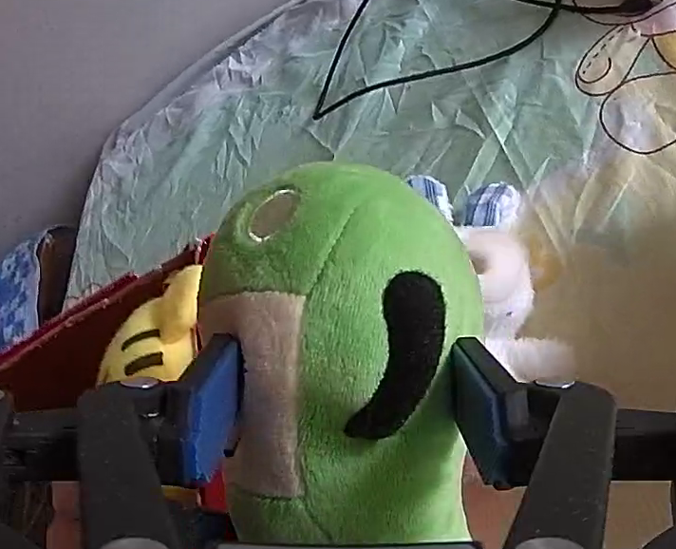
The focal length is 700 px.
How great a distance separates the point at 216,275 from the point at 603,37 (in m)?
0.364

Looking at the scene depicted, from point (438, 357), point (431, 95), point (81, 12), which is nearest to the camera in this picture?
point (438, 357)

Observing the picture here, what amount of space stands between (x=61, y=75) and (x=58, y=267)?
230mm

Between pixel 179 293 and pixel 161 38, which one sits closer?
pixel 179 293

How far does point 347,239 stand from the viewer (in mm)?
135

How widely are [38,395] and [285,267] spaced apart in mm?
340

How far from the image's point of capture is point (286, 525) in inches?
5.31

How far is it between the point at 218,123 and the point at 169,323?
404mm

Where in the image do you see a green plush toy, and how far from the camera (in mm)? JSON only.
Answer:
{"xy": [339, 350], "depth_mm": 130}

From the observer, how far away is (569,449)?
0.260ft

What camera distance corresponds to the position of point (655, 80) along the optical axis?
37.2 cm

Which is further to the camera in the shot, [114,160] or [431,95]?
[114,160]

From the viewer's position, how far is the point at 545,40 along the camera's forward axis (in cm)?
44.2

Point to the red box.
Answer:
[83, 350]

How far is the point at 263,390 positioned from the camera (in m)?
0.133

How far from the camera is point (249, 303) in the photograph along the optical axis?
0.444 feet

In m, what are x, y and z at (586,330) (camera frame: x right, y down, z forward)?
(0.120, 0.029, 0.331)

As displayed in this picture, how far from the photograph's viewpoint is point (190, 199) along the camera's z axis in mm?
614

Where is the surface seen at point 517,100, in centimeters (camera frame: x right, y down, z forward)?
(11.5, -11.0, 43.3)
